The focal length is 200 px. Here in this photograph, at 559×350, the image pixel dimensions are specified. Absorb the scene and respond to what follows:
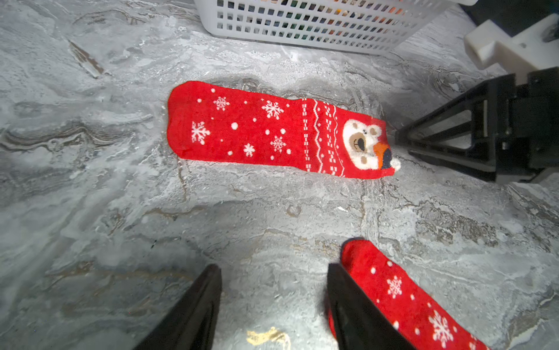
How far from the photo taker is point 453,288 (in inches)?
7.79

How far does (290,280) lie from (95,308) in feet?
0.44

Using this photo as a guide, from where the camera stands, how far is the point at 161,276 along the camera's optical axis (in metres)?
0.14

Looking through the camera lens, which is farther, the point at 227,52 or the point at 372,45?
the point at 372,45

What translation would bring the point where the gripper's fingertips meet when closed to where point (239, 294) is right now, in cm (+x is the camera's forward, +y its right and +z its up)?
(5.5, -2.8, -4.1)

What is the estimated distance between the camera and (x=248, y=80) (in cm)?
23.0

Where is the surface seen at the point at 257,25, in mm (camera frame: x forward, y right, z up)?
(223, -21, 151)

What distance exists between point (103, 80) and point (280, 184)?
0.632ft

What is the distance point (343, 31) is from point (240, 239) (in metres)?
0.26

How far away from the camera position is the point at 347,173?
21.4 centimetres

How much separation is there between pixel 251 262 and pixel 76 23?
28.2 centimetres

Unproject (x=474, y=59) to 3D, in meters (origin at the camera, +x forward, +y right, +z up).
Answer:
(0.187, 0.191, 0.096)

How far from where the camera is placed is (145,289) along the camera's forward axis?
137 millimetres

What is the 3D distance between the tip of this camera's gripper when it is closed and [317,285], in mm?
92

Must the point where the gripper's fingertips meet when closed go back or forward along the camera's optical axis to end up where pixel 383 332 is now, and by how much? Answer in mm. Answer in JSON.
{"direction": "back", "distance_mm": 38}

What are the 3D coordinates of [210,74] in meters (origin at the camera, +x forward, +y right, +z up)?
(0.220, -0.073, 0.096)

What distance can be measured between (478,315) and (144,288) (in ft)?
1.00

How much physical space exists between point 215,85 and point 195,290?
0.636 feet

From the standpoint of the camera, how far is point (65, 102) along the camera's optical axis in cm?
16.9

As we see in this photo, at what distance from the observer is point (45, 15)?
193 mm

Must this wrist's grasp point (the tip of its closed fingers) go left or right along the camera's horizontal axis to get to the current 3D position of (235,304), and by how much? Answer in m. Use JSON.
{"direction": "left", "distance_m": 0.030}

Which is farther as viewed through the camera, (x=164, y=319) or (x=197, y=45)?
(x=197, y=45)

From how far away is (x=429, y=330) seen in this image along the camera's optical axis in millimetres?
168

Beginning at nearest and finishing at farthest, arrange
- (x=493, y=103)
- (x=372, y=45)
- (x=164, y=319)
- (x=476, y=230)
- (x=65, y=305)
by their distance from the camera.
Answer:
1. (x=164, y=319)
2. (x=65, y=305)
3. (x=493, y=103)
4. (x=476, y=230)
5. (x=372, y=45)

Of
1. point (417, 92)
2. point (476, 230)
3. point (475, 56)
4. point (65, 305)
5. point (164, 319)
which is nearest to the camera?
point (164, 319)

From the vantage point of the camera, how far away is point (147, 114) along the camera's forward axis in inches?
7.27

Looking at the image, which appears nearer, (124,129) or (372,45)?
(124,129)
